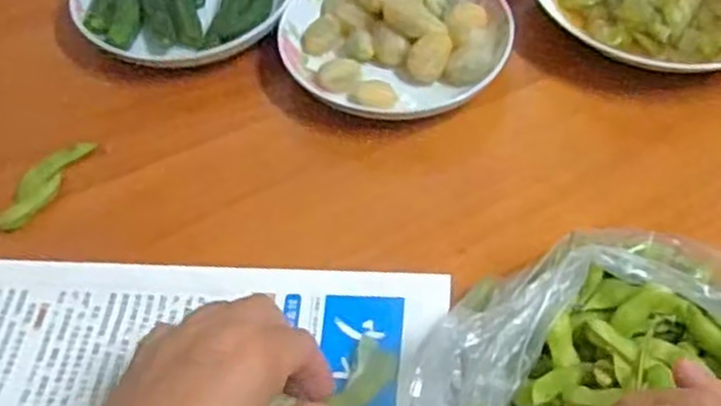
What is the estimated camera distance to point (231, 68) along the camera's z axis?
0.558 m

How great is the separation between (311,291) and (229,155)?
129mm

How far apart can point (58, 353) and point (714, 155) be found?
1.339 feet

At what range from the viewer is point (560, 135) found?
0.500 metres

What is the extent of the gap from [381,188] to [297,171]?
0.182 ft

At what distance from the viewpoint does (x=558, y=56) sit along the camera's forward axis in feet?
1.765

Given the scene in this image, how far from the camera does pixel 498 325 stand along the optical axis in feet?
1.174

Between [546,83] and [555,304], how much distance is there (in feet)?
0.696

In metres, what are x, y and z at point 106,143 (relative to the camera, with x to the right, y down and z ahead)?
(-0.159, -0.037, 0.520)

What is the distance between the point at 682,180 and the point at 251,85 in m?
0.293

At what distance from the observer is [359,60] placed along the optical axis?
534 millimetres

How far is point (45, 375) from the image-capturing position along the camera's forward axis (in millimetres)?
422

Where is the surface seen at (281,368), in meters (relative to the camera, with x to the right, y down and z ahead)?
(-0.033, 0.070, 0.329)

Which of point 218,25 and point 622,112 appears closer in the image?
point 622,112

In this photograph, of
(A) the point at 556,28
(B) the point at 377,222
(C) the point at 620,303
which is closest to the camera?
(C) the point at 620,303

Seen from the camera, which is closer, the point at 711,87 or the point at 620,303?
the point at 620,303

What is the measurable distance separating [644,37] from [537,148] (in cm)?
11.0

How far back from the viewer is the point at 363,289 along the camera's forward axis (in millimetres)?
425

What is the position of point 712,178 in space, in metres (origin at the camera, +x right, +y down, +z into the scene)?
(0.225, -0.017, 0.474)

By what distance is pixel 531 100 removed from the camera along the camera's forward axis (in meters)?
0.513

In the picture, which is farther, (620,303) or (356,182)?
(356,182)

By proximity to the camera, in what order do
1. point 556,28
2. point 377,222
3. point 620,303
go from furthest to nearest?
point 556,28 → point 377,222 → point 620,303

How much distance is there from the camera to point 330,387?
386 mm
